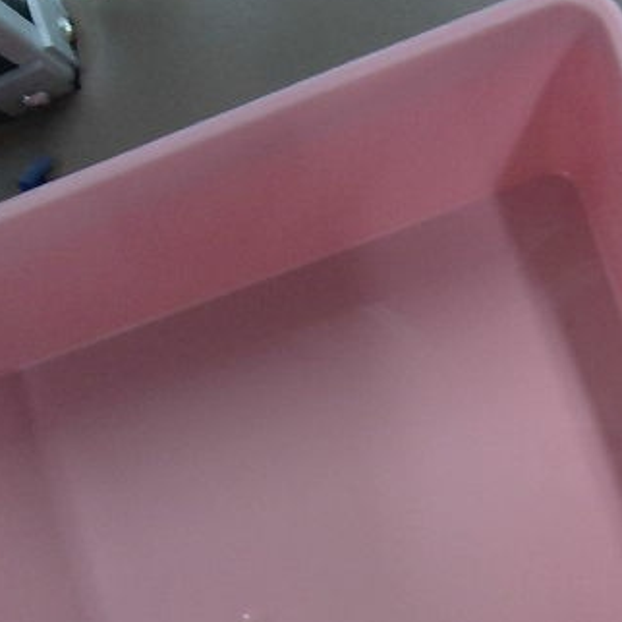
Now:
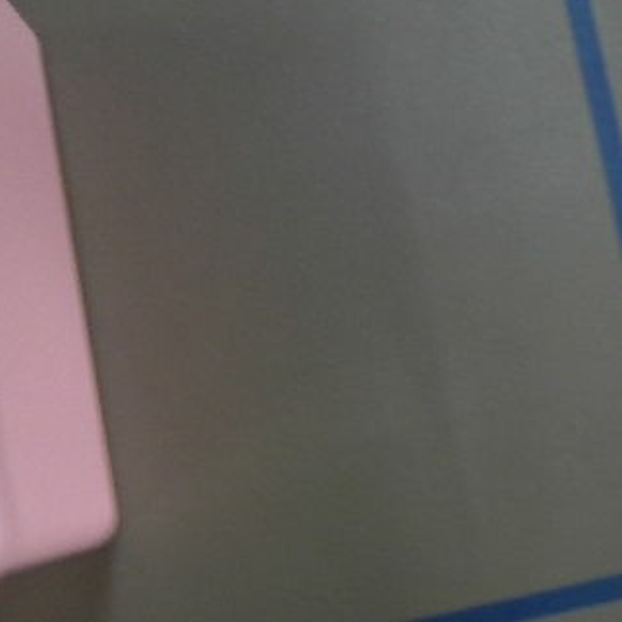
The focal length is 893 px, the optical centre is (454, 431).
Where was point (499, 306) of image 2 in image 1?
out of view
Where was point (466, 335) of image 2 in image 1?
out of view
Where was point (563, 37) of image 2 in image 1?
out of view
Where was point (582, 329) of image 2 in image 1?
out of view
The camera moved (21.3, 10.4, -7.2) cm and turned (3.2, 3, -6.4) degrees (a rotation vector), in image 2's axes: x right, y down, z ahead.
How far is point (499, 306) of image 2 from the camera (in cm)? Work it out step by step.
Match in image 1: out of view, so can't triangulate
Estimated depth ≈ 35.5 cm
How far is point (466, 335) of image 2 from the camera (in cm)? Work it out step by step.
Match in image 1: out of view, so can't triangulate
Estimated depth ≈ 35.5 cm
